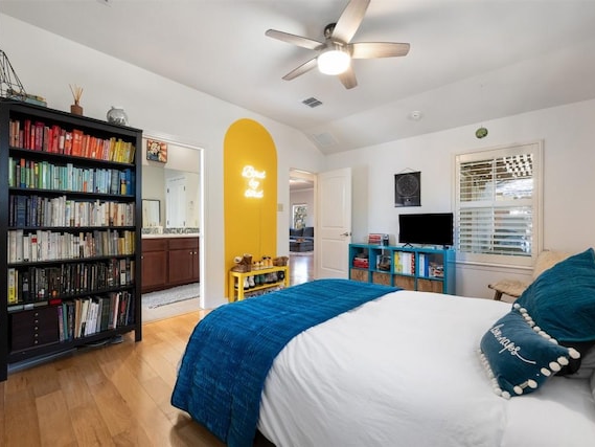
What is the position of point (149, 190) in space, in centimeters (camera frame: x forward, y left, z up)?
(509, 269, 60)

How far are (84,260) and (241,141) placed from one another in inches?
94.2

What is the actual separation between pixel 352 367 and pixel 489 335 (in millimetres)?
547

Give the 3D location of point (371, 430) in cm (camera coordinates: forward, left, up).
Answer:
(92, -24, -68)

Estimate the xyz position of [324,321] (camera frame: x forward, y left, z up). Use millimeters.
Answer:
(1473, -142, -515)

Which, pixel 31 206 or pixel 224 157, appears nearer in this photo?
pixel 31 206

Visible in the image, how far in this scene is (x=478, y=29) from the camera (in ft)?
7.69

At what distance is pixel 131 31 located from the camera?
2.45 m

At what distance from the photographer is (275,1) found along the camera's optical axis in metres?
2.09

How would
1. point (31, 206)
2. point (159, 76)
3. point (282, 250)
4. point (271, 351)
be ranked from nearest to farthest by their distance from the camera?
point (271, 351) → point (31, 206) → point (159, 76) → point (282, 250)

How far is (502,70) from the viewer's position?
2966 mm

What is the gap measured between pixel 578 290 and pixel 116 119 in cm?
327

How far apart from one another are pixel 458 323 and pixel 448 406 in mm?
693

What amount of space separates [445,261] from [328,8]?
3.13 meters

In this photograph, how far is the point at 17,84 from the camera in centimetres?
232

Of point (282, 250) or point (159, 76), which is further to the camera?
point (282, 250)

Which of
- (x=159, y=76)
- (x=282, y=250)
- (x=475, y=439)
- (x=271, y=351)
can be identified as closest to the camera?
(x=475, y=439)

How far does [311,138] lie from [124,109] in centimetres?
298

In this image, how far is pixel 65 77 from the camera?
256 cm

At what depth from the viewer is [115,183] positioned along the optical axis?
2632mm

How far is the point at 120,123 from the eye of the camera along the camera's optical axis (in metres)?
2.56

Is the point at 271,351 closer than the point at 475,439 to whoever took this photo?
No

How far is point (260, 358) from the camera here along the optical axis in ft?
4.02
